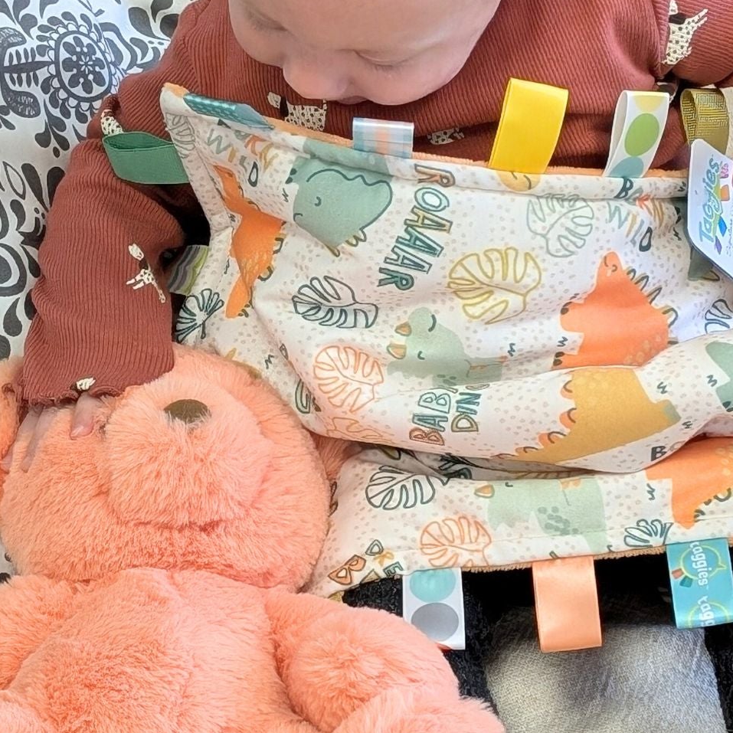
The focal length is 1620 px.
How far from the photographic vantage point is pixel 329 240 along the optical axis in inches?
34.2

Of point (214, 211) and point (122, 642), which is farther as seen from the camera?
point (214, 211)

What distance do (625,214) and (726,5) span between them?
0.47 feet

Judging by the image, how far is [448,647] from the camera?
86cm

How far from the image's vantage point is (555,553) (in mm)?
872

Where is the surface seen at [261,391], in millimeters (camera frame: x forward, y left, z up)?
(904, 58, -14)

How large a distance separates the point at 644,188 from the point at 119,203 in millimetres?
300

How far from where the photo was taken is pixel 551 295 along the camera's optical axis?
874 millimetres

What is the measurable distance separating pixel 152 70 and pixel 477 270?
0.23 meters

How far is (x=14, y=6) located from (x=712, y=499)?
517 millimetres

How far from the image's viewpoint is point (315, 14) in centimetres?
77

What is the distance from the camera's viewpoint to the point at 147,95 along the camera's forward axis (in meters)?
0.92

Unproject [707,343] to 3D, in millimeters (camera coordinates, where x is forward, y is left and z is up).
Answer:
(874, -184, 12)

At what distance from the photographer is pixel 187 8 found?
1010 millimetres

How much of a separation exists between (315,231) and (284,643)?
0.22 metres

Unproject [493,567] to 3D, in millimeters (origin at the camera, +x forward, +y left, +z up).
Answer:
(871, -68, -108)

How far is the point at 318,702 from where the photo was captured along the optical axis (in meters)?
0.78

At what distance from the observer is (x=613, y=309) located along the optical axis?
2.93ft

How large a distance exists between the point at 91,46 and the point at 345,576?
1.26ft
